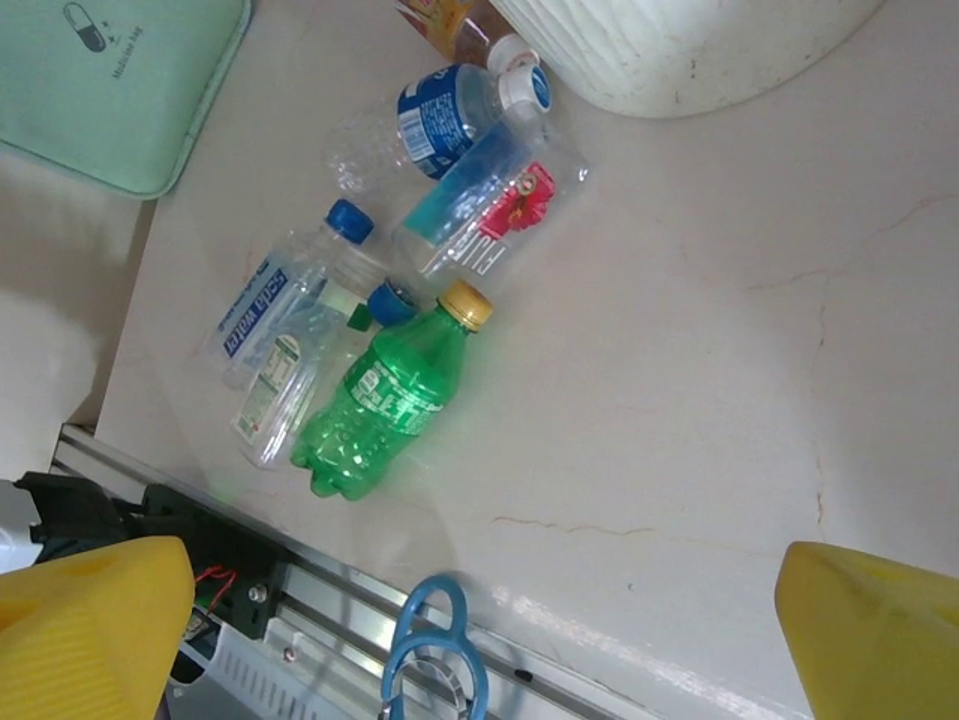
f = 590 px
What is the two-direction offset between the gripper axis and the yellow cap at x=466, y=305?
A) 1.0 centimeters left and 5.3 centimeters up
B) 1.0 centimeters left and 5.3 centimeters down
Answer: B
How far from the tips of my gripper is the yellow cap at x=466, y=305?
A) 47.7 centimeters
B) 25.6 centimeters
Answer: B
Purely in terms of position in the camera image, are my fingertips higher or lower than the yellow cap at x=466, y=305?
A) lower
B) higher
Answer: A
